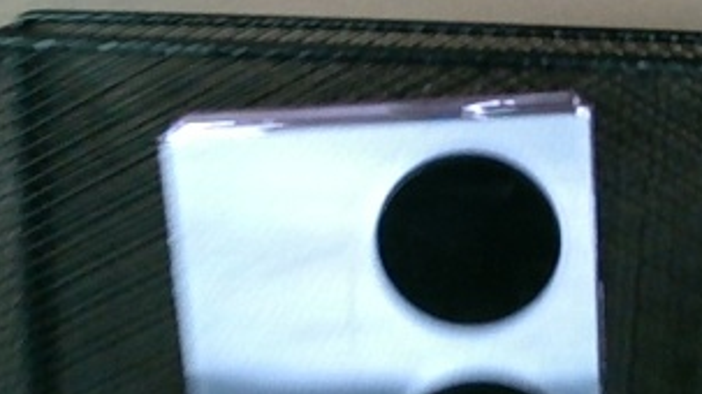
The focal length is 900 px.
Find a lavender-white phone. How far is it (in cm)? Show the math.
Position in the image: (385, 334)
Opposite edges: (180, 352), (599, 327)
Size in pixels = sqrt((599 - 180)**2 + (352 - 327)**2) = 420 px
Physical size ~ 7.3 cm
Distance = focal length * physical size / size in pixels = 900 * 7.3 / 420 = 15.6 cm
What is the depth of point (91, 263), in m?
0.24
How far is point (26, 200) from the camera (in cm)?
23.6
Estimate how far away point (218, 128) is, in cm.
15.1
